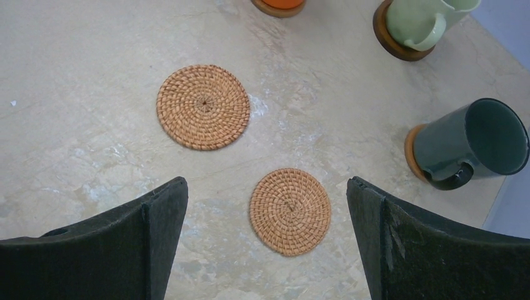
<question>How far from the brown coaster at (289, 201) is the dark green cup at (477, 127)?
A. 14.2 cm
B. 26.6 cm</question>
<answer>B</answer>
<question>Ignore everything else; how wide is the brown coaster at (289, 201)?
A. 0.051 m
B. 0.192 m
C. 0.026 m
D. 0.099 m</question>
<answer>D</answer>
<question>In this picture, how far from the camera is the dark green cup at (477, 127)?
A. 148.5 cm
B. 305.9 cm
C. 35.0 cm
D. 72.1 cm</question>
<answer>C</answer>
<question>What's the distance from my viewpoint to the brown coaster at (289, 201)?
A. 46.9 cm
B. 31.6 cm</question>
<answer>B</answer>
